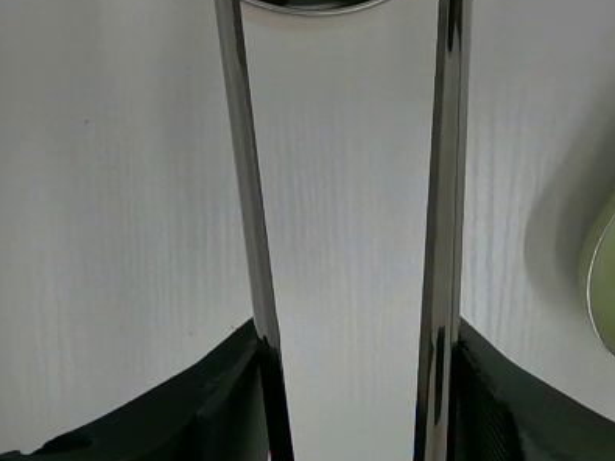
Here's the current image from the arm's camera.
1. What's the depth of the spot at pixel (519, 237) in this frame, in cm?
28.6 cm
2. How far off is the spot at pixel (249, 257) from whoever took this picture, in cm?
27.6 cm
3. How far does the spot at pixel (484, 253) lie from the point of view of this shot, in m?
0.286 m
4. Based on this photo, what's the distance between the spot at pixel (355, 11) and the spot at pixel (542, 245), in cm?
14.0 cm
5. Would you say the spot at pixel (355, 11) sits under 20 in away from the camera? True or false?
True
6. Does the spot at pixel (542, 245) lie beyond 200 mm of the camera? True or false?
True
